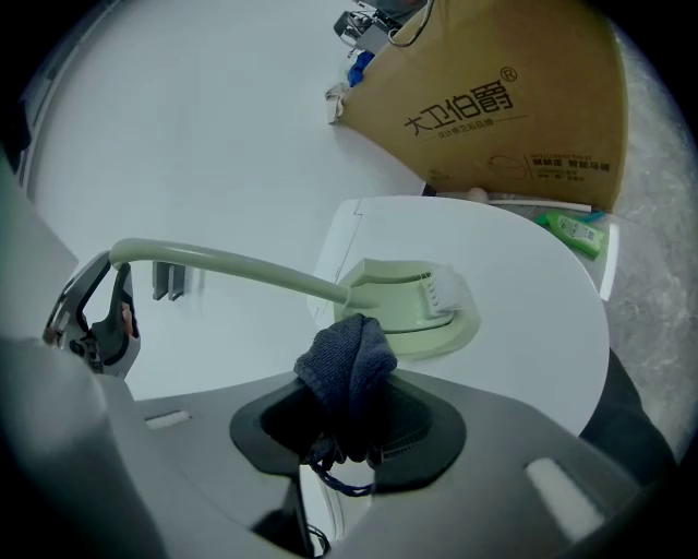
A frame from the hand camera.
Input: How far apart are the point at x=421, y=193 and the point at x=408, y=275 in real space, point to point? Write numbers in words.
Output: eighty-five centimetres
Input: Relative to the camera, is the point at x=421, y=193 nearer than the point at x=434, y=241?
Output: no
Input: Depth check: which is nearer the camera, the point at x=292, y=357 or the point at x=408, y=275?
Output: the point at x=408, y=275
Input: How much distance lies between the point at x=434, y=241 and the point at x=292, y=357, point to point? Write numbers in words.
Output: ninety-two centimetres
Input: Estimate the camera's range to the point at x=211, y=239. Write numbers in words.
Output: fifty-two centimetres
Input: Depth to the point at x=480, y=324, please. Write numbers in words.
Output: fifteen centimetres
